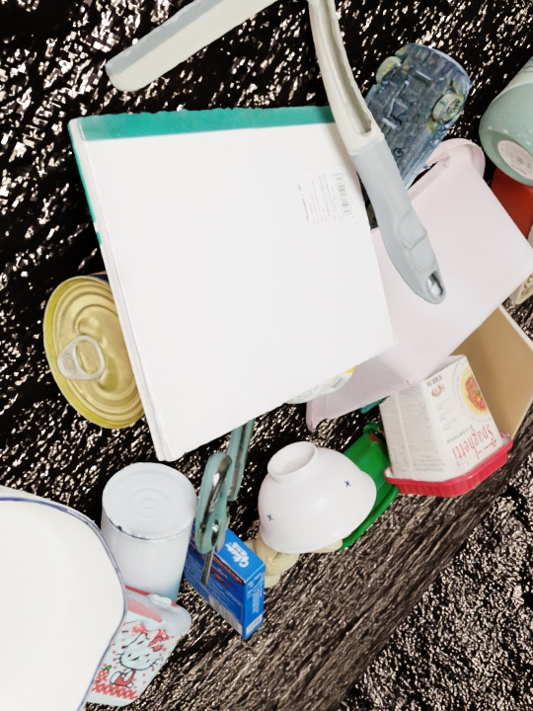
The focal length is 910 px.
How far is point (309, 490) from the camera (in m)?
0.812
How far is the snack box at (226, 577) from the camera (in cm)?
80.1
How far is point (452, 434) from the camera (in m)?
0.900
